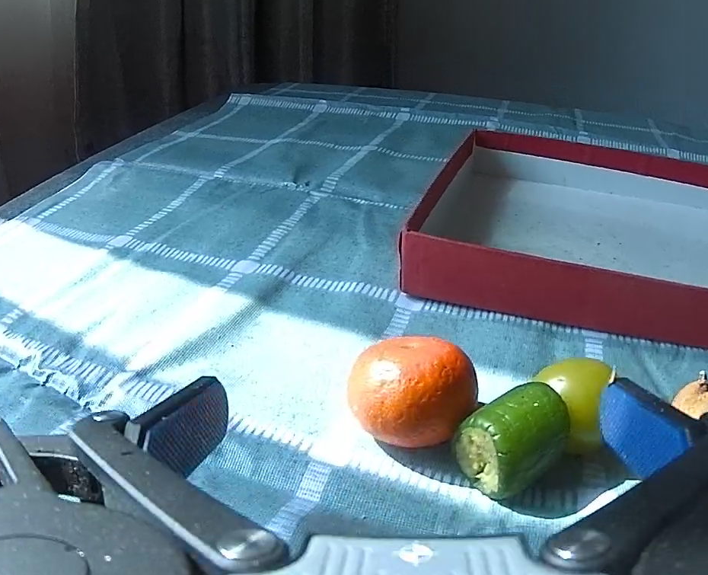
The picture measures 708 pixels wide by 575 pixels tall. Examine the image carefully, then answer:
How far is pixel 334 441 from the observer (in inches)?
7.55

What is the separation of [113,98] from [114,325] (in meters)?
0.698

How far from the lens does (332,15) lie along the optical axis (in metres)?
1.128

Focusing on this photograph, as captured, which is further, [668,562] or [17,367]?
[17,367]

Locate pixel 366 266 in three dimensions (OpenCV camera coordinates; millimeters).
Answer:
(6, -11, 298)

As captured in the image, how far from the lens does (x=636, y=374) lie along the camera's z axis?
220mm

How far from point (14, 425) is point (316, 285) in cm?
15.9

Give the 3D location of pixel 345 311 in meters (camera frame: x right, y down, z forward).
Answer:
(-0.004, 0.011, 0.262)

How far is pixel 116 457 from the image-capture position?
8.6 cm

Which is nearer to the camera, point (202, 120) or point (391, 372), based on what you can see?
point (391, 372)

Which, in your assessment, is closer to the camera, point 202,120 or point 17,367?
point 17,367

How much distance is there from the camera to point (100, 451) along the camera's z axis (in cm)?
8.7

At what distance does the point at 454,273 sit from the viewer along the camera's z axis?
25.6 centimetres

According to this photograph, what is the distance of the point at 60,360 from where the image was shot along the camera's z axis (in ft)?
0.737

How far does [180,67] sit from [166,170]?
20.16 inches

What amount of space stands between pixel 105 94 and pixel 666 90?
3.544 feet

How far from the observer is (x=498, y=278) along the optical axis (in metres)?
0.248

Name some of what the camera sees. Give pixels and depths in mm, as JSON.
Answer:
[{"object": "flat red box", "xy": [658, 301], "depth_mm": 223}, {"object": "soft blue-green checked cloth", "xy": [247, 218], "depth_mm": 346}, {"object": "orange", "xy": [413, 389], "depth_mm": 176}, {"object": "smooth yellow-green tomato", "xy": [575, 381], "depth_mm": 177}]
